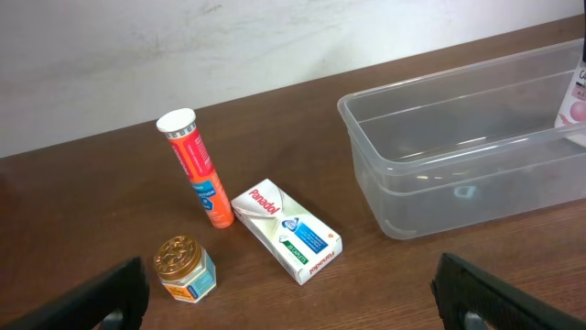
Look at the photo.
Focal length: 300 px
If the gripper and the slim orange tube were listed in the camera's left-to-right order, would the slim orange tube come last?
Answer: No
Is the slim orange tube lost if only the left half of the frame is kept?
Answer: No
